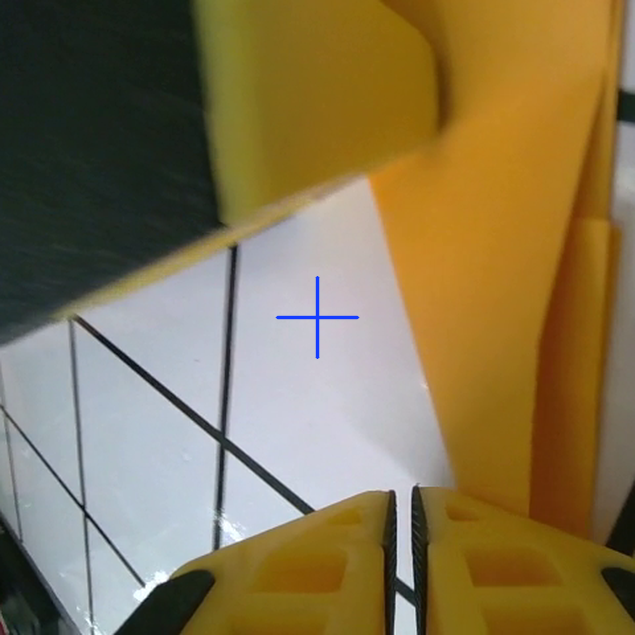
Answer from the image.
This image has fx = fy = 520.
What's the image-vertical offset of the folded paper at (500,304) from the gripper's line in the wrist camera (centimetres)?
Up: 3.8 cm
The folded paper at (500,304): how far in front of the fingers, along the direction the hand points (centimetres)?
0.8 cm
